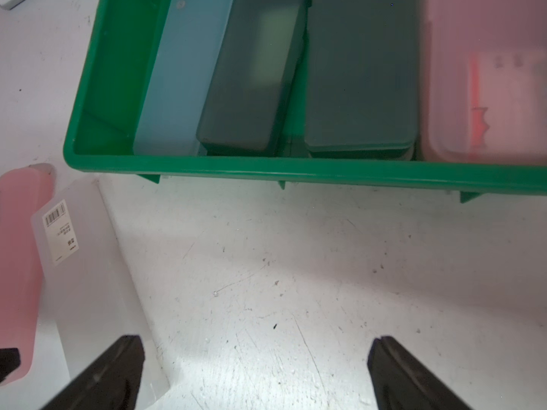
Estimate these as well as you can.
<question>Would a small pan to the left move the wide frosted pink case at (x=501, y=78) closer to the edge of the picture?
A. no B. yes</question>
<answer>B</answer>
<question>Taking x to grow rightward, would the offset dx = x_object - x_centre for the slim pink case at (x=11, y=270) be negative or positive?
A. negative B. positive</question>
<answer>A</answer>
